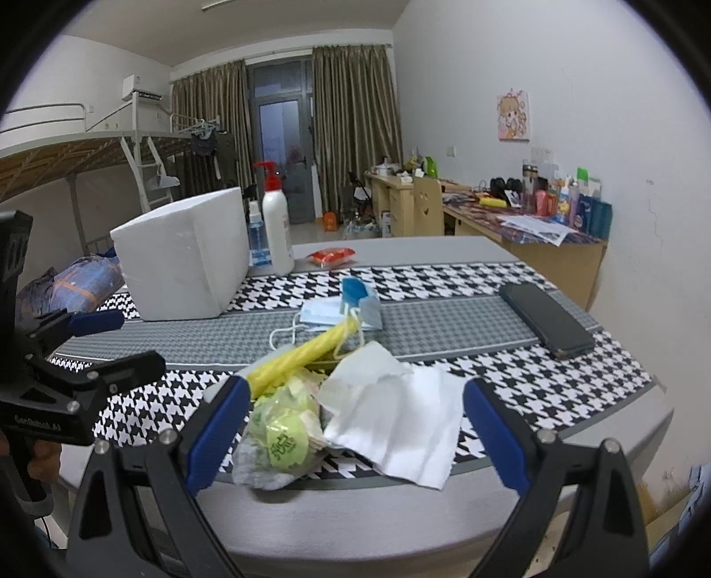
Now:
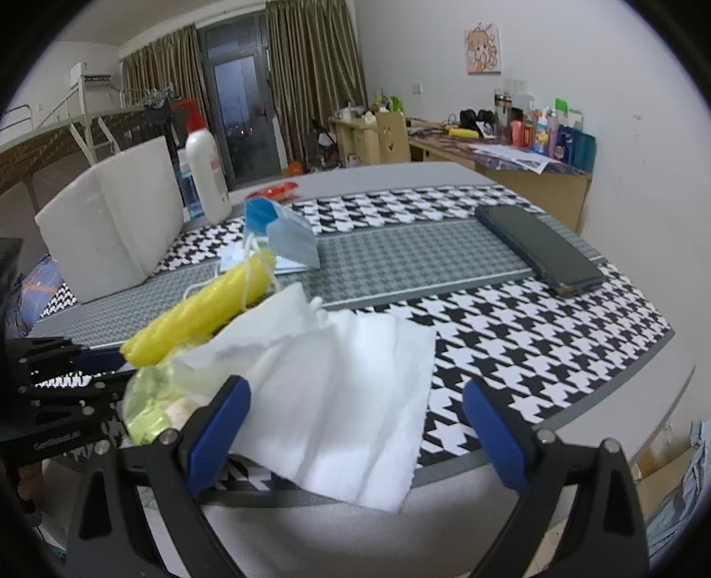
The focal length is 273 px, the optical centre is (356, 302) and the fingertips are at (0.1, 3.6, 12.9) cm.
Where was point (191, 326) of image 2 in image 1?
[303, 363]
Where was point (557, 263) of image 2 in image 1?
[558, 333]
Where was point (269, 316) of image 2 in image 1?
[362, 362]
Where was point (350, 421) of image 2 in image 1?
[412, 433]
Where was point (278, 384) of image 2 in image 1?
[366, 407]
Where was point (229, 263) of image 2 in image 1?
[309, 316]
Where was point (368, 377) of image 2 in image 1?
[422, 406]
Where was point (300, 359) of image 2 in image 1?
[380, 391]
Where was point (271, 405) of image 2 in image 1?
[363, 420]
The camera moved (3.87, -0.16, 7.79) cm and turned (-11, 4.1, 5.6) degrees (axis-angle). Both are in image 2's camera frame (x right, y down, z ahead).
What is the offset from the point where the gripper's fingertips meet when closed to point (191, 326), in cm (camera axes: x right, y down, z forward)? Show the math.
In image 1: (303, 363)
Lens distortion: too large to triangulate
Depth ~ 13.2 cm
Right of the camera ~ -9.2 cm
Down from the camera ~ 1.3 cm
Offset = (right, down, depth) - fingertips = (-9.2, 1.3, 13.2) - (0.1, 3.6, 12.9) = (-9.3, -2.3, 0.3) cm
If I closed now, would that point be between the fingertips? no
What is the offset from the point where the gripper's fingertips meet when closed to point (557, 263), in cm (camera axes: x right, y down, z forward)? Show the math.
In image 1: (558, 333)
Lens distortion: too large to triangulate
Depth ~ 19.6 cm
Right of the camera ~ 18.3 cm
Down from the camera ~ -3.6 cm
Offset = (right, down, depth) - fingertips = (18.3, -3.6, 19.6) - (0.1, 3.6, 12.9) = (18.2, -7.2, 6.7) cm
If I closed now, would that point be between the fingertips? no
